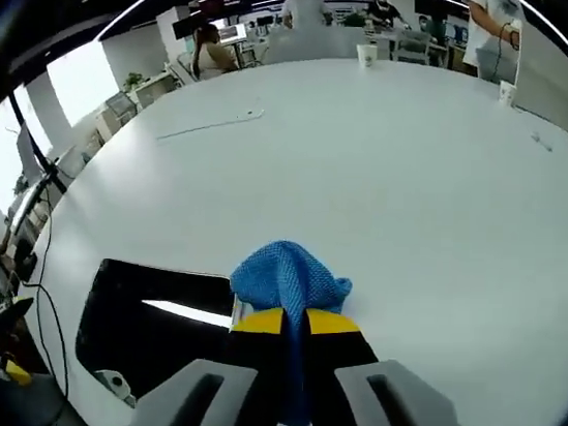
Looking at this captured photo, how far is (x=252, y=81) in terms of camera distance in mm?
645

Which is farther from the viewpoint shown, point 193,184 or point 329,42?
point 329,42

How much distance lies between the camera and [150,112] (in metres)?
0.716

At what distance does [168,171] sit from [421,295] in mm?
398

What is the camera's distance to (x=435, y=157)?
0.833ft

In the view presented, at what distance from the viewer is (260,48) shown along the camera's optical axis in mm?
2537

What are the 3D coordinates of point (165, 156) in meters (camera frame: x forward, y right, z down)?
(0.379, -0.238, -0.113)

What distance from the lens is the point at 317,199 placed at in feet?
0.765

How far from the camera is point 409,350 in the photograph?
4.74 inches

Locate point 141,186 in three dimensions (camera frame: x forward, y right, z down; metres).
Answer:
(0.325, -0.254, -0.047)

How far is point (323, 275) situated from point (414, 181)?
0.639ft

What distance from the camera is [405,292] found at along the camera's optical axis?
151 mm

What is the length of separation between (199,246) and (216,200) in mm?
68

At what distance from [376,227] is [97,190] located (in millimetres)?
558

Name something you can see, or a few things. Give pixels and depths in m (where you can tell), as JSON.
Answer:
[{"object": "paper cup", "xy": [366, 54], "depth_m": 0.571}, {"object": "mirror", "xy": [153, 323]}, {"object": "blue cleaning cloth", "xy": [288, 275], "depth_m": 0.109}]

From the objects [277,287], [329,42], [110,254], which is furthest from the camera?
[329,42]

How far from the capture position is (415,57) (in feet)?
5.940

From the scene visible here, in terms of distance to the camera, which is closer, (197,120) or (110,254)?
(110,254)
